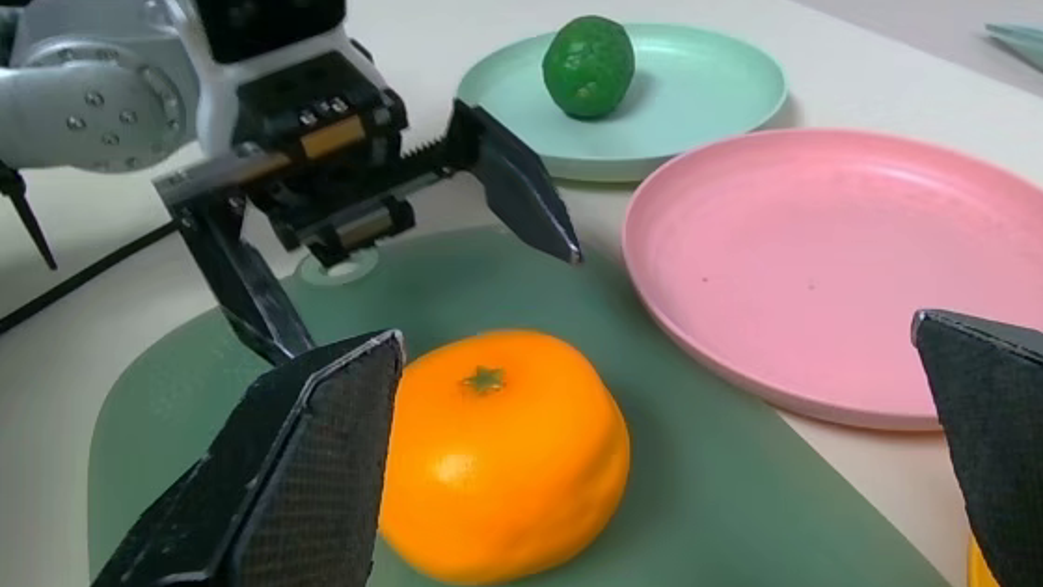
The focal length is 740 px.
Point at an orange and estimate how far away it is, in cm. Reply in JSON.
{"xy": [507, 472], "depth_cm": 18.1}
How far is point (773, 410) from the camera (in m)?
0.259
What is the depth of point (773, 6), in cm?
61.3
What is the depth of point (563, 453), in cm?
18.3
